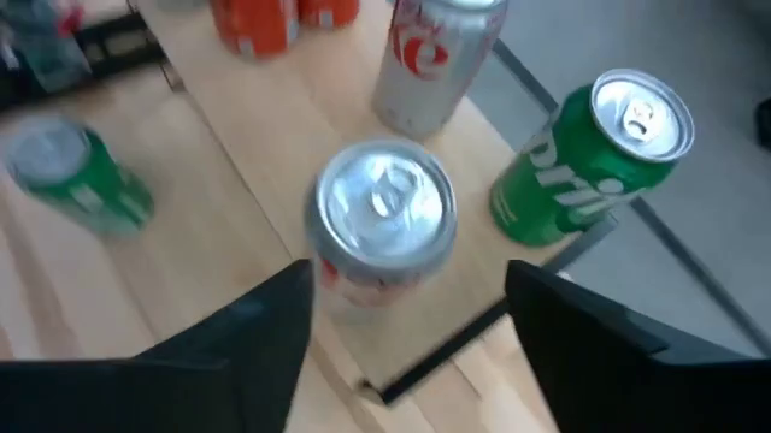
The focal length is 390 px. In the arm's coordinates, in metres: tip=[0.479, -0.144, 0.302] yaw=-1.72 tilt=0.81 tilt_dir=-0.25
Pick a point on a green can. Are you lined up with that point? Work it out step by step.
Green can: pixel (608, 148)
Where the gripper would land if it went straight down: (374, 345)
Gap right in the image: about 0.103 m
Gap up in the image: about 0.078 m
Image right, in the arm's axes = (cos(yaw), sin(yaw)) = (cos(-1.72), sin(-1.72)) = (-0.149, -0.989)
Image up, in the arm's axes = (-sin(yaw), cos(yaw)) = (0.989, -0.149)
Move = gap right * image right + gap up * image up = 0.103 * (-0.149, -0.989) + 0.078 * (0.989, -0.149) = (0.062, -0.113) m
New position = tip + move = (0.479, -0.144) + (0.062, -0.113) = (0.541, -0.257) m
Distance to move = sqrt(0.062^2 + (-0.113)^2) = 0.129 m
Lined up (within 0.02 m)? 0.129 >= 0.02, so no
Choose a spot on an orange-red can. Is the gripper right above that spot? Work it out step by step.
Orange-red can: pixel (255, 23)
Where the gripper would land if it went straight down: (374, 345)
Gap right in the image: about -0.093 m
Gap up in the image: about 0.215 m
Image right, in the arm's axes = (cos(yaw), sin(yaw)) = (cos(-1.72), sin(-1.72)) = (-0.149, -0.989)
Image up, in the arm's axes = (-sin(yaw), cos(yaw)) = (0.989, -0.149)
Move = gap right * image right + gap up * image up = -0.093 * (-0.149, -0.989) + 0.215 * (0.989, -0.149) = (0.226, 0.060) m
New position = tip + move = (0.479, -0.144) + (0.226, 0.060) = (0.705, -0.084) m
Distance to move = sqrt(0.226^2 + 0.060^2) = 0.234 m
Lined up (within 0.02 m)? 0.234 >= 0.02, so no
